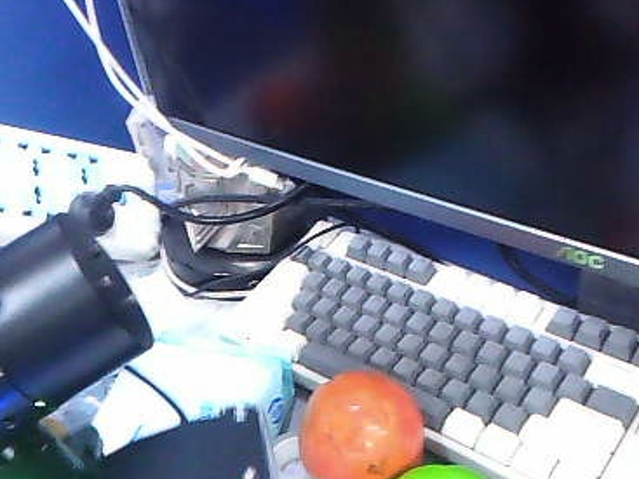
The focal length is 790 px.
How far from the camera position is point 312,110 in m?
0.457

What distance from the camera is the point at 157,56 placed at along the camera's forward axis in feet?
1.704

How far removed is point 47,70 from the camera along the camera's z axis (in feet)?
2.474

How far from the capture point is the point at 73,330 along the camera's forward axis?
0.266 meters

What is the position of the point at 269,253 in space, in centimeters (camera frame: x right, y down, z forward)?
(-4.2, 1.2, 65.5)

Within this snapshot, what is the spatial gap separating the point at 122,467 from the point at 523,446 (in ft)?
0.835

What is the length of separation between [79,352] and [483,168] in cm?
22.6

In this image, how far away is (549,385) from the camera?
0.497m

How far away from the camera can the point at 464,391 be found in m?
0.506

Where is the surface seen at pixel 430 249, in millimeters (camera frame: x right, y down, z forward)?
(92, 9, 652)

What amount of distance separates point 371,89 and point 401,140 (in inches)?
1.21

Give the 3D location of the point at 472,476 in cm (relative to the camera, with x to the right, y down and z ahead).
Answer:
(8.4, 13.0, 42.7)

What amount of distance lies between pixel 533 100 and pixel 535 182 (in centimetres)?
4.4

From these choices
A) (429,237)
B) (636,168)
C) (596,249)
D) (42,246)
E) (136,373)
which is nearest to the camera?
(42,246)

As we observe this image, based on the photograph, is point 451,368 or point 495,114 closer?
point 495,114

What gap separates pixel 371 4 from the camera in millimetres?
390

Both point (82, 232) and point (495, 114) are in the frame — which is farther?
point (495, 114)

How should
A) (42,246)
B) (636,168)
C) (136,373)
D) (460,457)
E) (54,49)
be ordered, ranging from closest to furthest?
(42,246) < (636,168) < (460,457) < (136,373) < (54,49)

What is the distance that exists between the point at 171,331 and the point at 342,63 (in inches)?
10.38

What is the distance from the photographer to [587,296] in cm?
53.9

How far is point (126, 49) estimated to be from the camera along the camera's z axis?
813 millimetres

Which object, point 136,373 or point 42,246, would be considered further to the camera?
point 136,373

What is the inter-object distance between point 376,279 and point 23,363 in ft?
1.180
